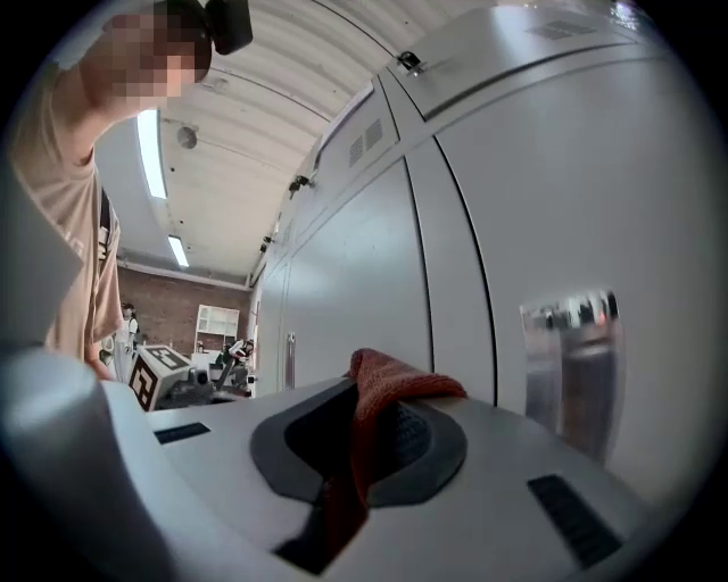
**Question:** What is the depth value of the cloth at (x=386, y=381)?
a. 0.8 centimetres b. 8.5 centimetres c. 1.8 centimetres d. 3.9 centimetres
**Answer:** b. 8.5 centimetres

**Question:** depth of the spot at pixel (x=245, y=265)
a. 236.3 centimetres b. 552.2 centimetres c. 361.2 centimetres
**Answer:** c. 361.2 centimetres

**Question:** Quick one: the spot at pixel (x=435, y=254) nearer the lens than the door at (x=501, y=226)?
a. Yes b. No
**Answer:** b. No

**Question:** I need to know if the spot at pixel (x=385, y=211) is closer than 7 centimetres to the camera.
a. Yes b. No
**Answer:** b. No

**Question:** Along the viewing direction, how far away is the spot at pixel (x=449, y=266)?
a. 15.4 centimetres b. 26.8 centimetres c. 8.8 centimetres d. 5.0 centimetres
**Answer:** c. 8.8 centimetres

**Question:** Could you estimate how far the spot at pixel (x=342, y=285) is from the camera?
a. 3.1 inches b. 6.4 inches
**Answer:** b. 6.4 inches

